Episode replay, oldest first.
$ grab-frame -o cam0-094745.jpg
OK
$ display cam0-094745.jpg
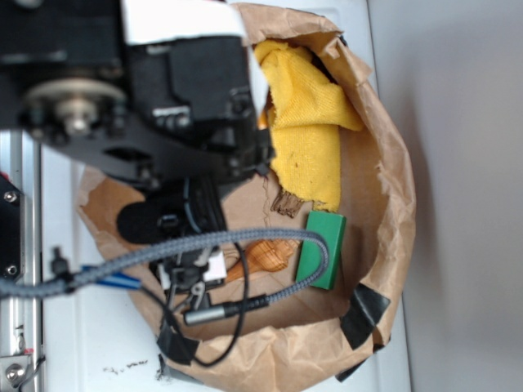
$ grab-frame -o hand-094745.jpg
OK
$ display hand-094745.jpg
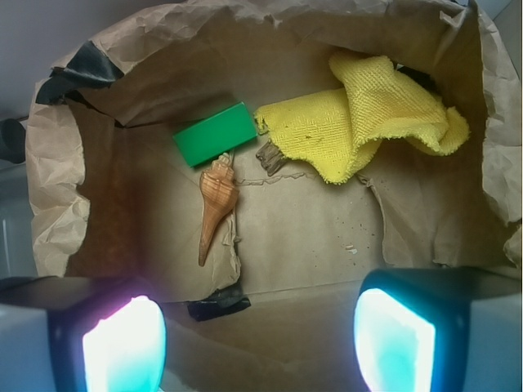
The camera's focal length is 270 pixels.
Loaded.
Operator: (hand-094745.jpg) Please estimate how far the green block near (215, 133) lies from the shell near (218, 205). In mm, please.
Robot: Approximately 57 millimetres.
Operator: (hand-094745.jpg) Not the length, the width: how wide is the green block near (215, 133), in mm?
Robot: Probably around 29 millimetres.
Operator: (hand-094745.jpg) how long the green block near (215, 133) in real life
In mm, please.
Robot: Best guess, 62 millimetres.
